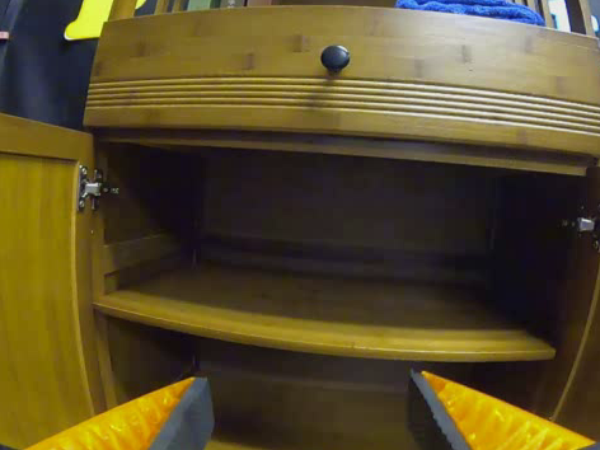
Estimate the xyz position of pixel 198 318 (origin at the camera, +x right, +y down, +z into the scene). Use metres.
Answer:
(-0.115, 0.122, 0.446)

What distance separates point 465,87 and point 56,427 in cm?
58.0

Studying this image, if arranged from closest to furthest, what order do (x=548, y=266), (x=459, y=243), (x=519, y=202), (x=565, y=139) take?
(x=565, y=139) < (x=548, y=266) < (x=519, y=202) < (x=459, y=243)

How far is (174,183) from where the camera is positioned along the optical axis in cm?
64.5

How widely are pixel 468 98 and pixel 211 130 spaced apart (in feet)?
0.805

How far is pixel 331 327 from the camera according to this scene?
461mm

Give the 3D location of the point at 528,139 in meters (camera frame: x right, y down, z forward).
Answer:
(0.211, -0.087, 0.327)

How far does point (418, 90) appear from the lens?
1.117 feet

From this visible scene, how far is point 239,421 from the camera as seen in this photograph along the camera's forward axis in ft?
2.176

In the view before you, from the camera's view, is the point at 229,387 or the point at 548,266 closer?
the point at 548,266

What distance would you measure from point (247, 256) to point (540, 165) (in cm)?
57.3

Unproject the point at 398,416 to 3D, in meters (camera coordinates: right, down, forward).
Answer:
(0.189, 0.428, 0.702)

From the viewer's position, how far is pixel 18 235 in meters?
0.297

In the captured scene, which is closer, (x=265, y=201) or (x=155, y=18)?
(x=155, y=18)

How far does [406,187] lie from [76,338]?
617 mm

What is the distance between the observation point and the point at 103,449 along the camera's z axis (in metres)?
0.090

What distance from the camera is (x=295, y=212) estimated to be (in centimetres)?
77.2

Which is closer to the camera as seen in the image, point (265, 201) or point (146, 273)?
point (146, 273)

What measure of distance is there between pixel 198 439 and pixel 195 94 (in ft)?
1.112

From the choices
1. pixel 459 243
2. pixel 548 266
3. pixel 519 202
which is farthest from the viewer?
pixel 459 243

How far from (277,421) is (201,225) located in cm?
45.3

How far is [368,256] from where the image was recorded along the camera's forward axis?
765 mm

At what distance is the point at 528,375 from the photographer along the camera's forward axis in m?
0.424
